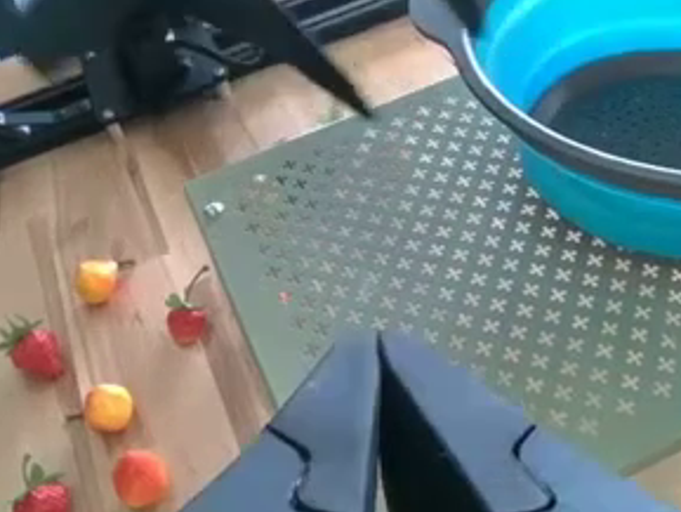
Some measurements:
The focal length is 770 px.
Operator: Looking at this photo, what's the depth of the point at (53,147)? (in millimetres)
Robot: 688 mm
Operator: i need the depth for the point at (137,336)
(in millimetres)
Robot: 534 mm
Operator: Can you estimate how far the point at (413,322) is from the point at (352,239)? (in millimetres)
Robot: 55 mm
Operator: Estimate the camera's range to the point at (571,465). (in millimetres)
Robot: 68 mm
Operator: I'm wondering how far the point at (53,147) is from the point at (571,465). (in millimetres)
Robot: 692 mm
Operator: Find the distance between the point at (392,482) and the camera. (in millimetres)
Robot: 92 mm
